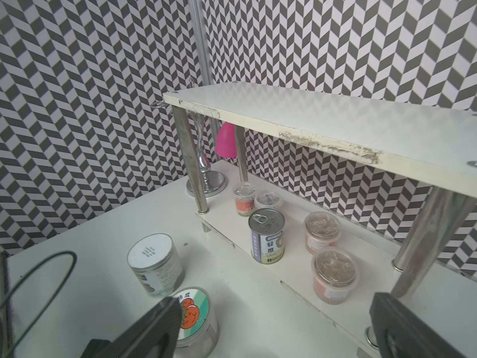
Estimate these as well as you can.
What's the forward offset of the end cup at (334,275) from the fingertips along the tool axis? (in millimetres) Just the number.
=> 170
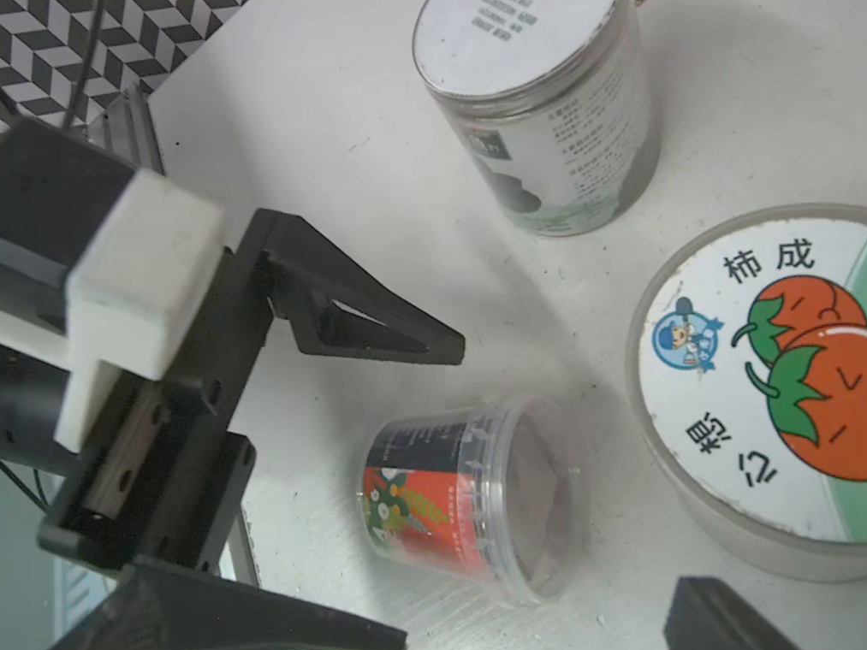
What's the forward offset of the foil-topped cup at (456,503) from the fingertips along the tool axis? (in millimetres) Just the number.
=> 81
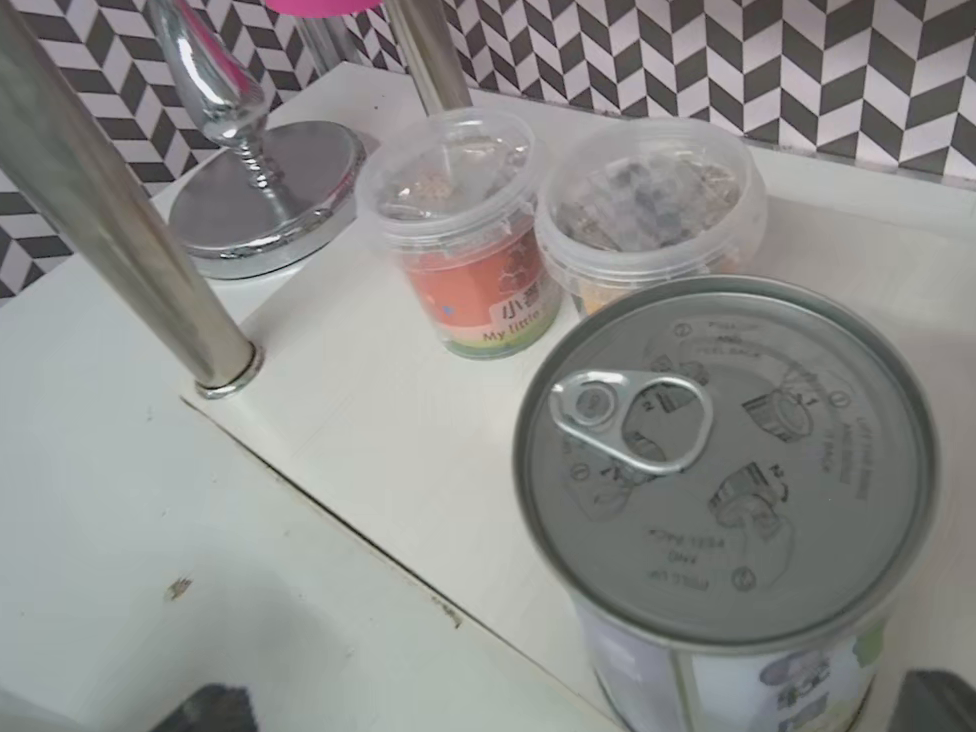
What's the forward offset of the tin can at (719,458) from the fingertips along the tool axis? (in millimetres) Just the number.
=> 40
